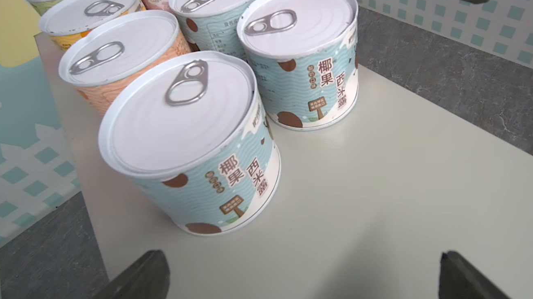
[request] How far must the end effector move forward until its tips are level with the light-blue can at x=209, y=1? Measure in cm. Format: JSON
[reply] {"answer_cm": 15.4}
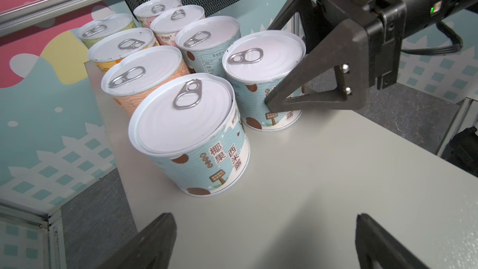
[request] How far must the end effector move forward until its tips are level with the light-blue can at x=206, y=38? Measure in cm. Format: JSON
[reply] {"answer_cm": 15.8}
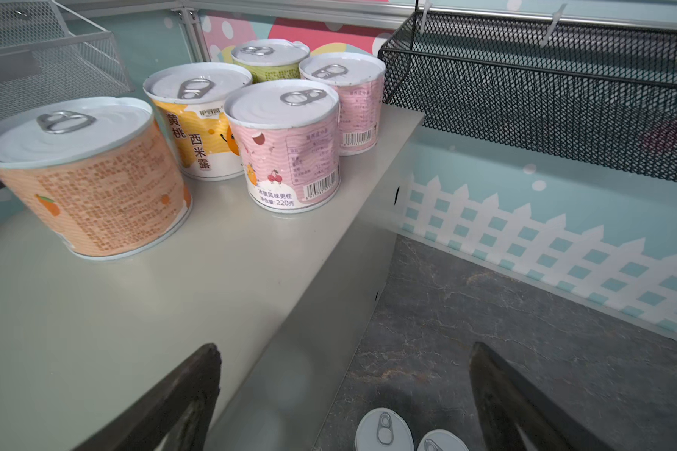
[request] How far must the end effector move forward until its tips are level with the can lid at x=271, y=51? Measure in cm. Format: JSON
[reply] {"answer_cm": 23.1}
